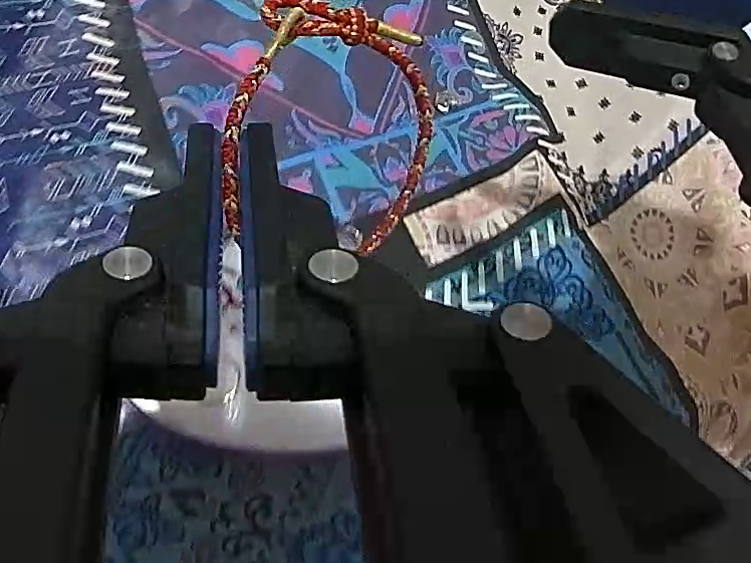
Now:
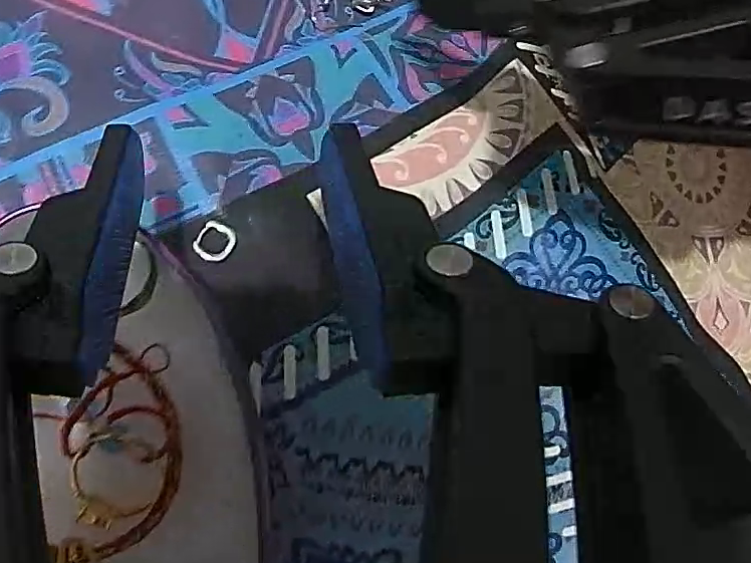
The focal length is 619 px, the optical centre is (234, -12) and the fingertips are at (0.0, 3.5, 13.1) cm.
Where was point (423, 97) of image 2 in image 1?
[476, 168]
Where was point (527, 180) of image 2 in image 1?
[537, 224]
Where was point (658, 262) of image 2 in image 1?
[619, 288]
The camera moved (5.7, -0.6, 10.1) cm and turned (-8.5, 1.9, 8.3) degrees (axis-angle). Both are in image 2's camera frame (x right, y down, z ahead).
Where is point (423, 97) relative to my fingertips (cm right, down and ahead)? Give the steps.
Same point in image 1: (476, 168)
Lens distortion: too large to triangulate
Depth ≈ 18.9 cm
Right of the camera ≈ 6.0 cm
Down from the camera ≈ 3.5 cm
Offset = (right, down, depth) - fingertips = (6.0, 3.5, 18.9) - (0.0, 3.5, 13.1) = (6.0, 0.0, 5.8) cm
Between the fingers? no
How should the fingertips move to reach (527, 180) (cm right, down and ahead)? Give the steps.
Same point in image 1: (537, 224)
Lens distortion: too large to triangulate
Depth ≈ 16.5 cm
Right of the camera ≈ 8.8 cm
Down from the camera ≈ 5.8 cm
Offset = (right, down, depth) - fingertips = (8.8, 5.8, 16.5) - (0.0, 3.5, 13.1) = (8.8, 2.3, 3.4) cm
Between the fingers? no
